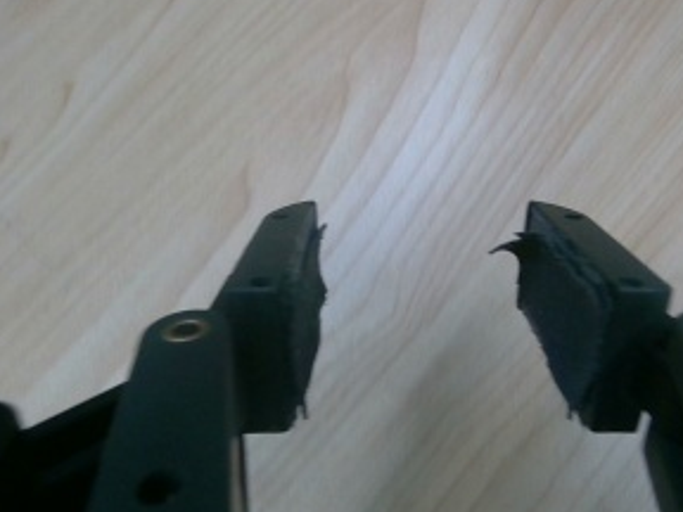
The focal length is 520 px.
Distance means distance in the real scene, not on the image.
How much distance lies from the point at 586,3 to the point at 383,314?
0.134 metres

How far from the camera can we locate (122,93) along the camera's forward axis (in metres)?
0.213

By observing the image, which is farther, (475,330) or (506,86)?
(506,86)

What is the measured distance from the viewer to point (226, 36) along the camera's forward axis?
212 millimetres

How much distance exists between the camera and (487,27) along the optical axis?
18.2 cm

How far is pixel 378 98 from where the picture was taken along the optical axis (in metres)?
0.182

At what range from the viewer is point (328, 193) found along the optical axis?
172 mm

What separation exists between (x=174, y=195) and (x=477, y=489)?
0.448 feet

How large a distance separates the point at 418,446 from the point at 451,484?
0.041ft

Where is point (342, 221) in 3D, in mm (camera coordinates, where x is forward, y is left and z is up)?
(167, -1, 11)

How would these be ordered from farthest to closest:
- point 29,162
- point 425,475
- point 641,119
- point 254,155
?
point 29,162
point 254,155
point 641,119
point 425,475

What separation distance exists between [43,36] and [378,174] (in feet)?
0.575

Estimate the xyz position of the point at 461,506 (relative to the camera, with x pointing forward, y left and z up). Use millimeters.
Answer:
(128, -30, -63)

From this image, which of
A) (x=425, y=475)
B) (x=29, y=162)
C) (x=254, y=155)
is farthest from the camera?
(x=29, y=162)

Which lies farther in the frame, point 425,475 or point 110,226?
point 110,226

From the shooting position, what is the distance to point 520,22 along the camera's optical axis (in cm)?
18.0

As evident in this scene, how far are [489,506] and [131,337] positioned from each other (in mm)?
118

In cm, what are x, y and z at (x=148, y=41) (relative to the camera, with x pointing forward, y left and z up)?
(22.2, 8.0, 9.0)

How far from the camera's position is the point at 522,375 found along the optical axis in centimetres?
13.6

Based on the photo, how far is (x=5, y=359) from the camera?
0.582 feet

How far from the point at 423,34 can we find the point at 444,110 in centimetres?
3.6

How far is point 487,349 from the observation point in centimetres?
14.1

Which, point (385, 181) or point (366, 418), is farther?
point (385, 181)
